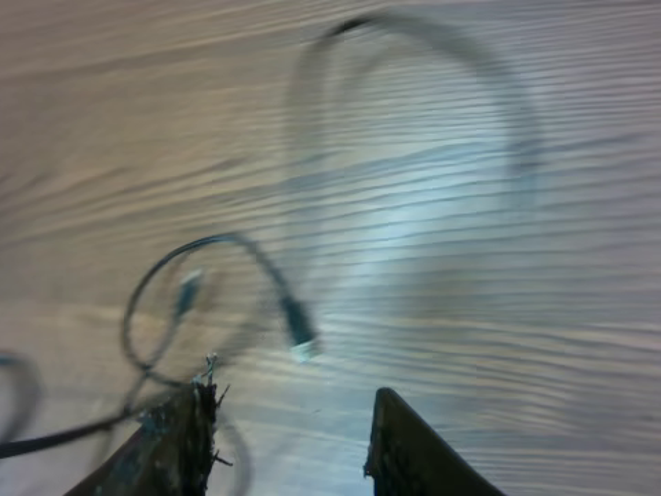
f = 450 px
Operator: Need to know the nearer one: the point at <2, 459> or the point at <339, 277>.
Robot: the point at <339, 277>
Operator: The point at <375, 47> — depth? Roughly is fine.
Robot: about 0.32 meters
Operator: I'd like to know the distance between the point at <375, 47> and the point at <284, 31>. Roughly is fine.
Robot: about 0.07 meters
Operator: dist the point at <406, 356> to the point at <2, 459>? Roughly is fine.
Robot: about 0.39 meters
